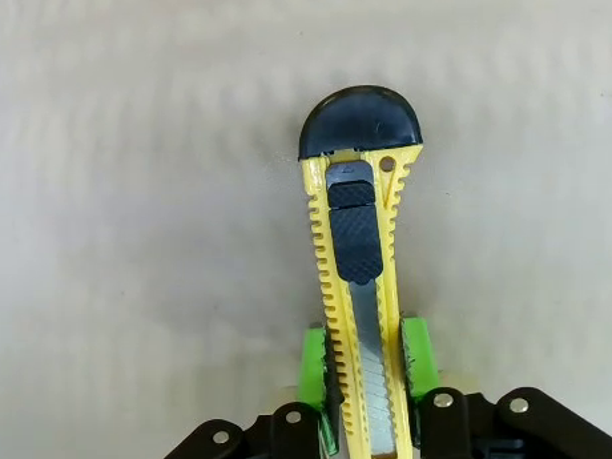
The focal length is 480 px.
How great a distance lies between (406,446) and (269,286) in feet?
0.23

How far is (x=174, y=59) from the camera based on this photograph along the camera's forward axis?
14.7cm

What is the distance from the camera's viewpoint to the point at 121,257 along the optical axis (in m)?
0.16

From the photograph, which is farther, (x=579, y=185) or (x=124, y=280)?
(x=124, y=280)

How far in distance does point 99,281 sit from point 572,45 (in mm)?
184

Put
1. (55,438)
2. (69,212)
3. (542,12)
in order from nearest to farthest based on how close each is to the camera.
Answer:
(542,12), (69,212), (55,438)

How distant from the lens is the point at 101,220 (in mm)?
160

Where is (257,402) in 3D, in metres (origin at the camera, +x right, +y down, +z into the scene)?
(-0.018, 0.063, 0.168)

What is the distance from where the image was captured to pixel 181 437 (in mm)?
174

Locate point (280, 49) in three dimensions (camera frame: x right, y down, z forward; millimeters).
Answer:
(-9, -56, 144)

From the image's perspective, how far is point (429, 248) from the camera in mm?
152

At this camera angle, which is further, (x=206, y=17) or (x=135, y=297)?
(x=135, y=297)

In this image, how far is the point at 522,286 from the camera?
0.15 m

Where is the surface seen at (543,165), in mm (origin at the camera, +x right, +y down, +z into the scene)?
(77, -20, 143)

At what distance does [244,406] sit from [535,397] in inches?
4.21

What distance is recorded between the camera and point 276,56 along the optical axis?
0.14m

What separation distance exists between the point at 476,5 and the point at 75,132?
14.3 cm

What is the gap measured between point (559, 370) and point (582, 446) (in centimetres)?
8.5

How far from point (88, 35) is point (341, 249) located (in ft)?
0.37

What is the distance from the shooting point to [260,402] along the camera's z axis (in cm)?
16.8

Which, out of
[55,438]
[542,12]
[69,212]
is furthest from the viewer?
[55,438]

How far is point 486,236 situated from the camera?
0.15m
